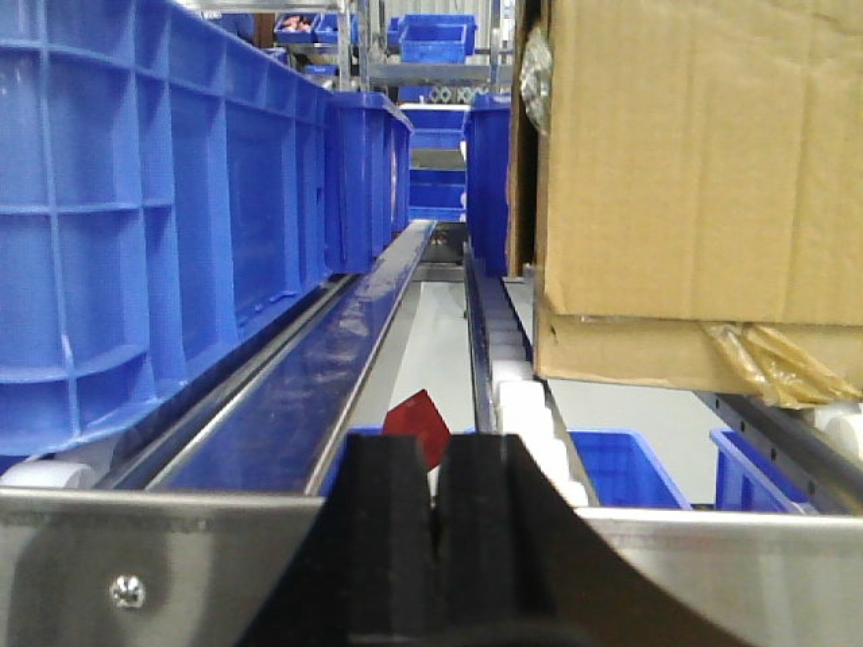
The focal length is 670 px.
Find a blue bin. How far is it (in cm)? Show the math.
Location: (487, 128)
Edge pixels: (484, 260), (488, 94)
Apparent size = sqrt((488 - 484)^2 + (260 - 94)^2) = 166 px
Actual size ≈ 15.5 cm
Distance = focal length * actual size / apparent size = 670 * 15.5 / 166 = 62.6 cm
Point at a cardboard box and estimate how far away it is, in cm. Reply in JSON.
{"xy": [699, 181], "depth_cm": 29.5}
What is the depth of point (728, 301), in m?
0.301
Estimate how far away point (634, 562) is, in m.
0.183
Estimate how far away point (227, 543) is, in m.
0.187
